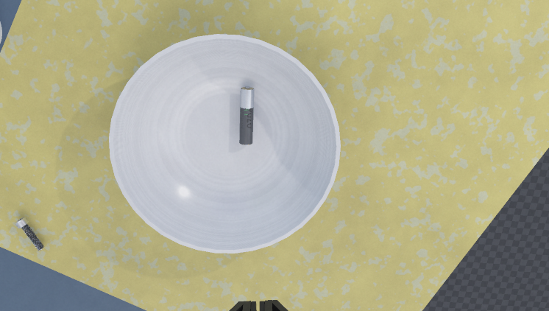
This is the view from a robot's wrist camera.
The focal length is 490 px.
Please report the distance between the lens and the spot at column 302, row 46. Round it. Approximately 0.37 m
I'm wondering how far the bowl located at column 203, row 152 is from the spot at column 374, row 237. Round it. Approximately 0.17 m
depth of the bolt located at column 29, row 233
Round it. Approximately 0.41 m
